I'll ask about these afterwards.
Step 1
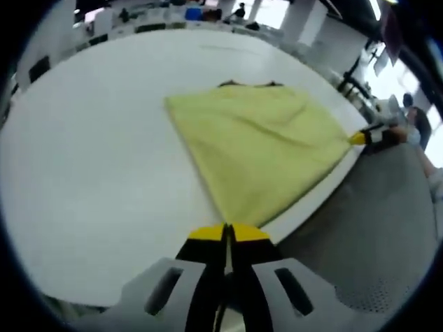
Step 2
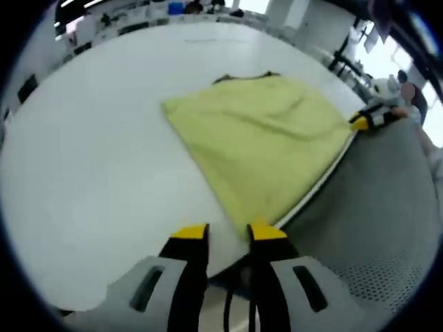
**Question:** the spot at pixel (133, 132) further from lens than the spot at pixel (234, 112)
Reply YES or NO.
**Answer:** NO

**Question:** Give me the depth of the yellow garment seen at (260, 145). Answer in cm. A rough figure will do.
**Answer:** about 18 centimetres

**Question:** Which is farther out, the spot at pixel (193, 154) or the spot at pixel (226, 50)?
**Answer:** the spot at pixel (226, 50)

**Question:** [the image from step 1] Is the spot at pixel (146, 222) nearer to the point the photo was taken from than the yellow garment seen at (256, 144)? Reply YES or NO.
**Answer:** YES

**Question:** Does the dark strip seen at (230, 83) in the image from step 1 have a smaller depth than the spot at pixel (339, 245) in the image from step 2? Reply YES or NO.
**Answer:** NO

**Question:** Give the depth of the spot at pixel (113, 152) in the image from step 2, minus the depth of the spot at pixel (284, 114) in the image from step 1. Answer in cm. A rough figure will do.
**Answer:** -7 centimetres

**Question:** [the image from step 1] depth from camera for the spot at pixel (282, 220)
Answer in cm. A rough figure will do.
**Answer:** about 14 centimetres

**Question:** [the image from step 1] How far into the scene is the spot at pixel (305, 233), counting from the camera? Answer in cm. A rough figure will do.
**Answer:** about 14 centimetres

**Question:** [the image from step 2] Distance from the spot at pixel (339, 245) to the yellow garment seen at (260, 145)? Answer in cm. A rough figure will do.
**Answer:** about 18 centimetres

